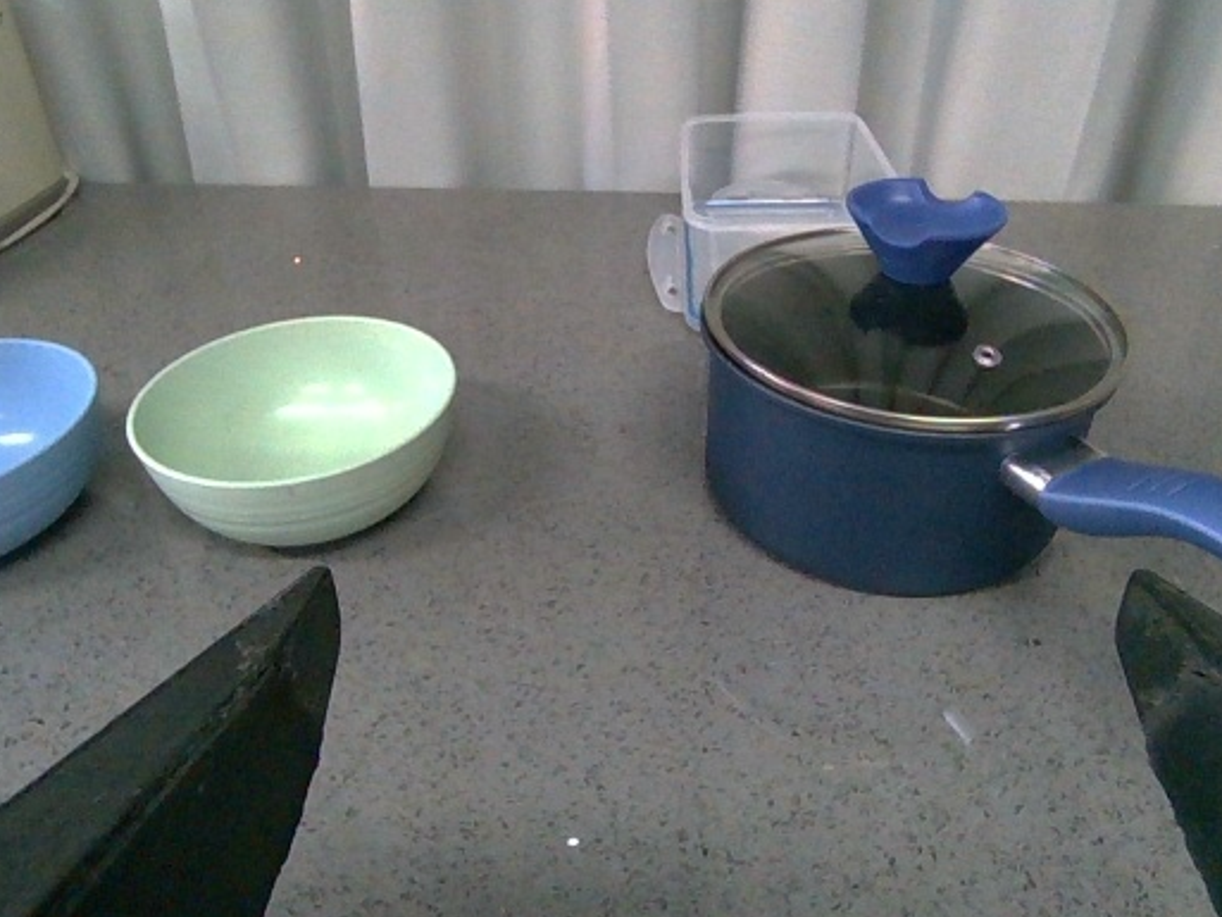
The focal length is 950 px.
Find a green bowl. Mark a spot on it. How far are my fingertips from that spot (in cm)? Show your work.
Where the fingertips would meet: pixel (707, 594), depth ≈ 10.0 cm
Green bowl: pixel (284, 434), depth ≈ 44.7 cm
Forward = object depth − fingertip depth = 44.7 − 10.0 = 34.7 cm
Right of the fingertips ≈ -17.2 cm
Down from the fingertips ≈ 0.3 cm
Straight-line distance = √(forward² + right² + down²) = √(34.7² + (-17.2)² + 0.3²) = 38.7 cm
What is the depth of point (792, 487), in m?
0.359
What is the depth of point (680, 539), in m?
0.402
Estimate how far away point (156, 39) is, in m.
0.733
